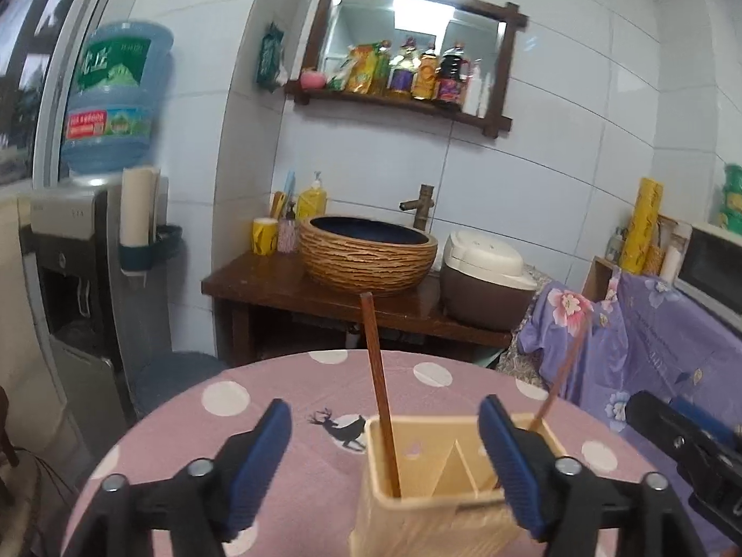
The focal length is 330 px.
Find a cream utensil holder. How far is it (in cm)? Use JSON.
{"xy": [448, 523], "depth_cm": 17.3}
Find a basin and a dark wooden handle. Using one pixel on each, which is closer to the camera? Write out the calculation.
Basin: at (350, 253), depth ≈ 74.3 cm
Dark wooden handle: at (388, 441), depth ≈ 20.1 cm
Depths: 20.1 < 74.3
Closer: dark wooden handle
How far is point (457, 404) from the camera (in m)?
0.490
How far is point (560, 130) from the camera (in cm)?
95.7
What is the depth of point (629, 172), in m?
0.987
